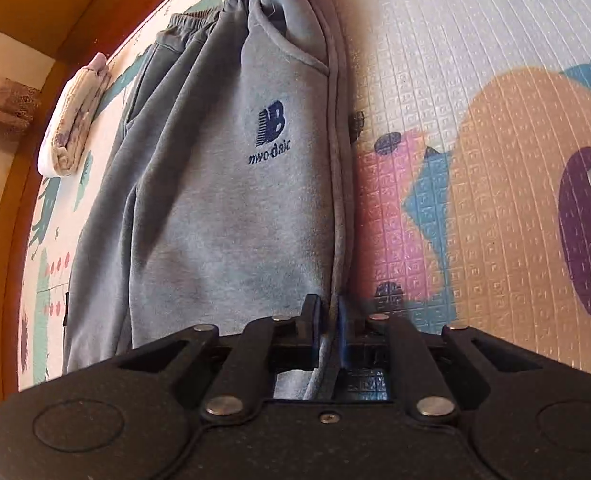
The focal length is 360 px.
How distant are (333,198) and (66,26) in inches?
70.26

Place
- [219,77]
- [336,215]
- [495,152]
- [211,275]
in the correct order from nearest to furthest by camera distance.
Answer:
1. [495,152]
2. [336,215]
3. [211,275]
4. [219,77]

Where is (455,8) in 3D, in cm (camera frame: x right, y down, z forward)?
(9.1, -13.5, 16.1)

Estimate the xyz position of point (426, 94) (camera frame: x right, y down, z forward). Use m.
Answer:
(0.066, -0.074, 0.163)

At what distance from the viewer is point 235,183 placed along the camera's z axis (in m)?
0.213

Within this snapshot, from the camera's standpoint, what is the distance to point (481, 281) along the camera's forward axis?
128 millimetres

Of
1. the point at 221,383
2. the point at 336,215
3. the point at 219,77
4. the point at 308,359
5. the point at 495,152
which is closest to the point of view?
the point at 221,383

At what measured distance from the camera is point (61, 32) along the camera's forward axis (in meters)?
1.213

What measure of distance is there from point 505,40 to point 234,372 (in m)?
0.190

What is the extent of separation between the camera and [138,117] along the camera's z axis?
29.3 centimetres

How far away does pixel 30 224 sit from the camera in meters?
0.841

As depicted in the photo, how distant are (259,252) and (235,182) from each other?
5.2 centimetres

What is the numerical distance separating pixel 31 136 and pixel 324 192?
5.677 feet

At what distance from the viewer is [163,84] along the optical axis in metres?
0.283

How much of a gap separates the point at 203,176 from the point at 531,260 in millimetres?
201

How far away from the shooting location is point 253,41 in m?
0.225

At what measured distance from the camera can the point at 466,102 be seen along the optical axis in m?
0.147

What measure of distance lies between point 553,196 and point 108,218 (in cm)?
35.1

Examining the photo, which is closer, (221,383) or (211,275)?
(221,383)

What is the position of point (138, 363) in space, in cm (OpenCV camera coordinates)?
(-4.0, 3.1, 7.9)

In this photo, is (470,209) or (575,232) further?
(470,209)

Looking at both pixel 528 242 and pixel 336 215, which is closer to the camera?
pixel 528 242

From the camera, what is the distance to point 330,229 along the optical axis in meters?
0.166
